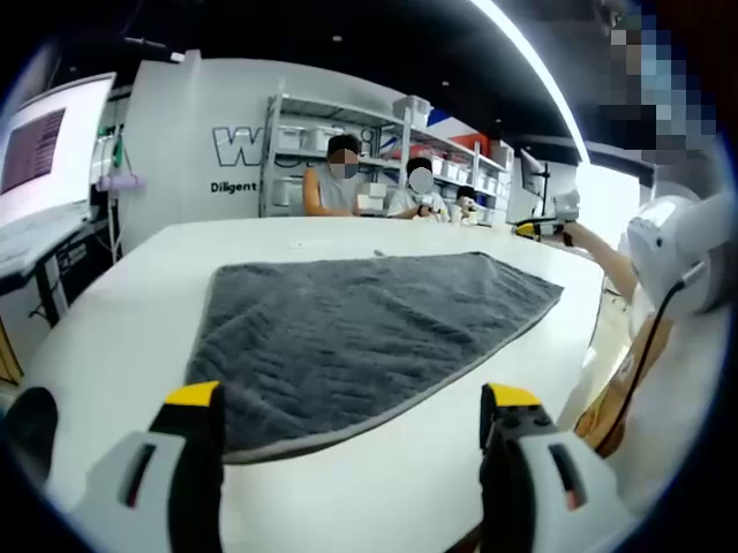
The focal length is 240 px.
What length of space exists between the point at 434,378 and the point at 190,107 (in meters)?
2.977

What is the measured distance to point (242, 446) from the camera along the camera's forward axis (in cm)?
10.4

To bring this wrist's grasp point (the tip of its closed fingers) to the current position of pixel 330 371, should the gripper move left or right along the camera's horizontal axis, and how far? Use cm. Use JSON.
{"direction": "left", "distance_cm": 2.4}

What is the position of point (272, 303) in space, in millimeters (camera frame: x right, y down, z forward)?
(-106, 30, 269)

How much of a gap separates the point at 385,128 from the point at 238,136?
68.36 inches

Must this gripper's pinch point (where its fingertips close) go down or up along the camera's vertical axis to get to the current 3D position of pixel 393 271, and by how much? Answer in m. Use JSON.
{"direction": "up", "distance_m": 0.062}

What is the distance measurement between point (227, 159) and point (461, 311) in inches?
104.73

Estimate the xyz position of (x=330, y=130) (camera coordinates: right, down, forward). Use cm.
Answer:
(-34.1, -149.1, 213.4)

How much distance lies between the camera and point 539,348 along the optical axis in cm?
23.4

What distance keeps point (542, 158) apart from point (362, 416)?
6633mm

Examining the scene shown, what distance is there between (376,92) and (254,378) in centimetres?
354.9

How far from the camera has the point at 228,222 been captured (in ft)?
3.008

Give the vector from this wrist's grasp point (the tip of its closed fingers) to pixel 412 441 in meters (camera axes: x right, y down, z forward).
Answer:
(0.034, 0.056, 0.005)

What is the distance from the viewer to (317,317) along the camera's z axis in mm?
256

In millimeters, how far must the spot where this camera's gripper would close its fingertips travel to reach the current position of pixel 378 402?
53

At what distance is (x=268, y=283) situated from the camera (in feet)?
1.043

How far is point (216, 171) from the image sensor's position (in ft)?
6.599

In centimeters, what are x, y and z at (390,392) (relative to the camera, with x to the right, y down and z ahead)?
(2.0, 8.6, 16.8)

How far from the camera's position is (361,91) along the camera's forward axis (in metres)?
2.490

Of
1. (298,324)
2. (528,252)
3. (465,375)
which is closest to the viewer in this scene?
(465,375)

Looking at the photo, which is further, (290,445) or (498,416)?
(290,445)

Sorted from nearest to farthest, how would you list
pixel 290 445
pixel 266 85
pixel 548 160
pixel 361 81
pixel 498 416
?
pixel 498 416, pixel 290 445, pixel 266 85, pixel 361 81, pixel 548 160

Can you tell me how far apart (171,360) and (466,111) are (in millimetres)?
5070

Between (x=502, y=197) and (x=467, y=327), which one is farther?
(x=502, y=197)

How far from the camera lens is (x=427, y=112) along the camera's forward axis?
8.977ft

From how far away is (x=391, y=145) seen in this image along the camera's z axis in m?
2.841

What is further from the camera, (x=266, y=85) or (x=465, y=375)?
(x=266, y=85)
